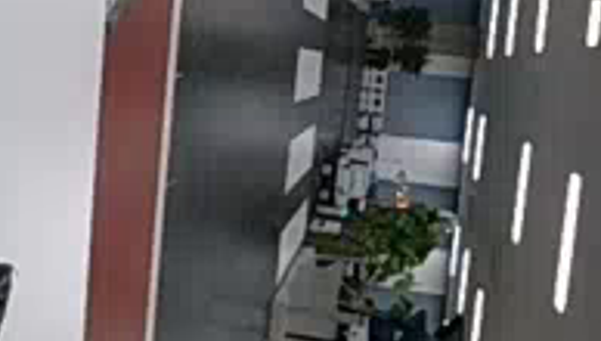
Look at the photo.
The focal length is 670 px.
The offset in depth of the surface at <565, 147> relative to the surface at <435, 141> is -667 centimeters.
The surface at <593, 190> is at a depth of 559 centimeters.
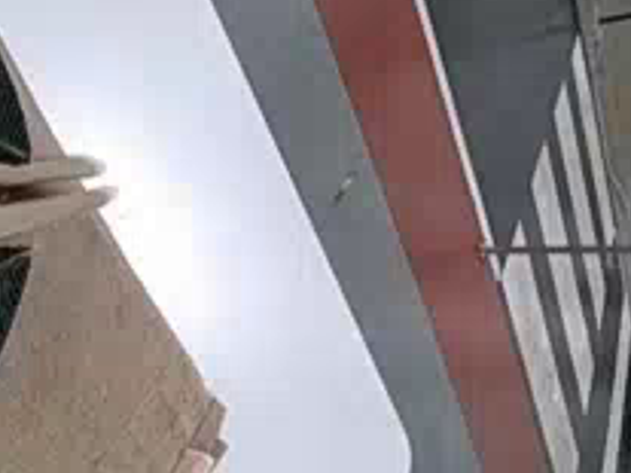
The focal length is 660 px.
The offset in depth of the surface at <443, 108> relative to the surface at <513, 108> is -90 centimeters.
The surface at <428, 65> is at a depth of 306 centimeters.
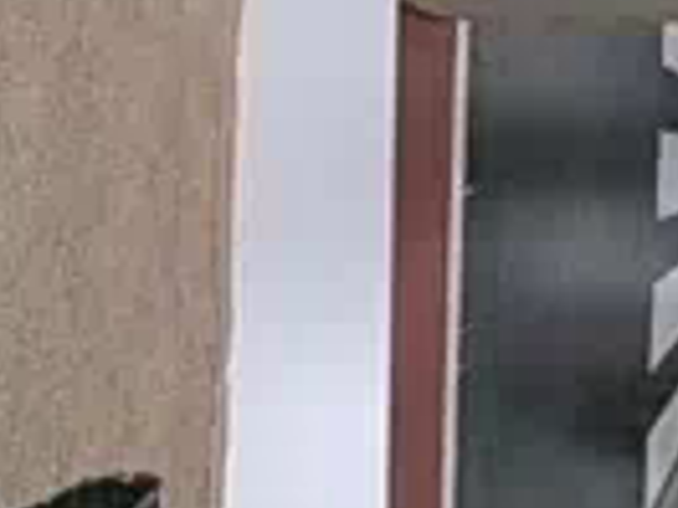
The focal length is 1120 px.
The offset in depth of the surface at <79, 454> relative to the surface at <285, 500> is -14 centimeters.
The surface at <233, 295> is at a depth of 44 centimeters.
